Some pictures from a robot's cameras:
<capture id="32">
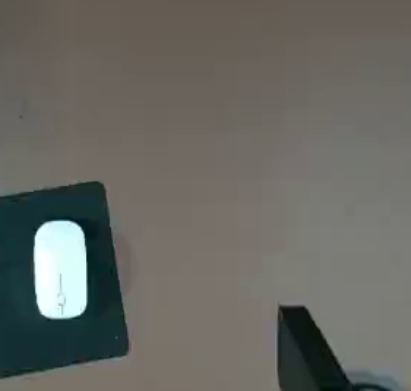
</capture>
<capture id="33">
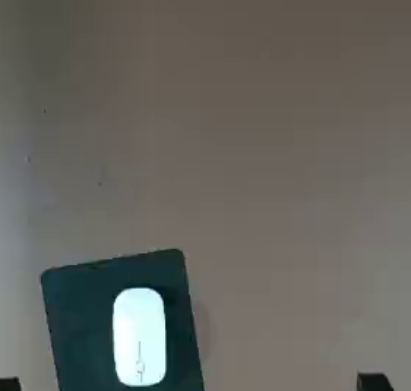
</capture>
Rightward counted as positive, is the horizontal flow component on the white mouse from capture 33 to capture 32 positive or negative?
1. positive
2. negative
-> 2.
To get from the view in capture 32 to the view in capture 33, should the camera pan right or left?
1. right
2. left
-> 2.
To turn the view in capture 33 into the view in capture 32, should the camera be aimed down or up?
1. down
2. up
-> 1.
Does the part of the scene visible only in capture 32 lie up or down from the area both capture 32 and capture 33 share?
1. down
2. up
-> 1.
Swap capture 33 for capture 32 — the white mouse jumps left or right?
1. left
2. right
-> 1.
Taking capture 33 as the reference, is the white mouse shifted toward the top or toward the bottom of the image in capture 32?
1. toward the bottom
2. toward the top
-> 2.
